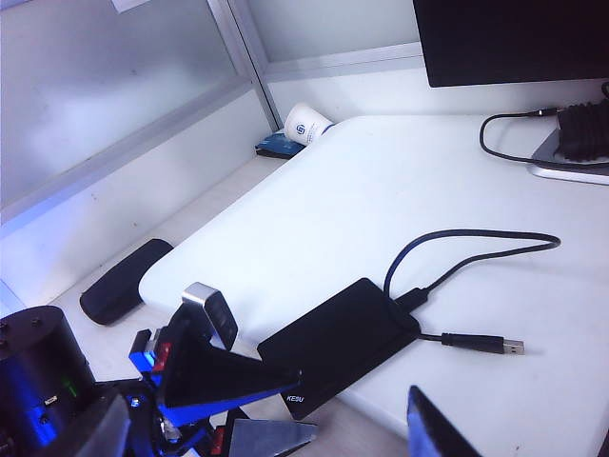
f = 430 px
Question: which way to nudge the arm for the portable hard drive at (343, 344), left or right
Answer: right

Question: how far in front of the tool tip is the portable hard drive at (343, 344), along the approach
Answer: ~0.182 meters

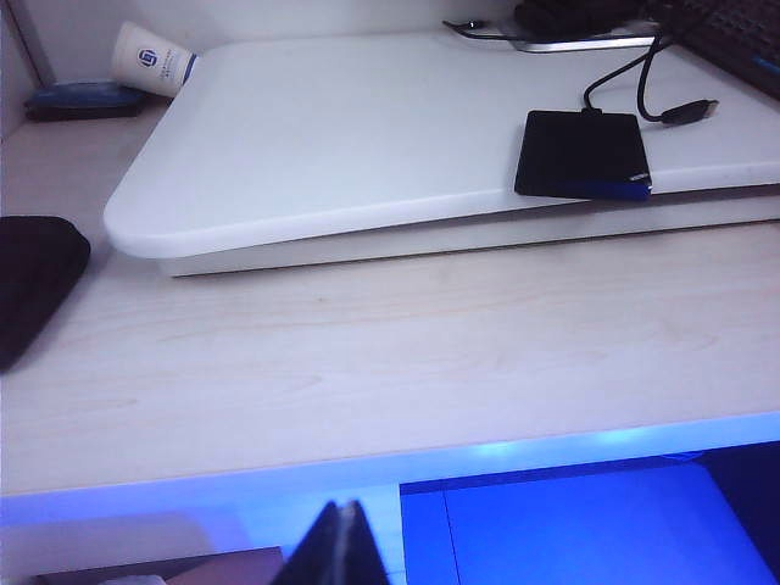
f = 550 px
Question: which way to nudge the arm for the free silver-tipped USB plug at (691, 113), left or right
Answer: right

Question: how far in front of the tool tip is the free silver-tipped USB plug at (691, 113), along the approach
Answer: ~0.371 meters

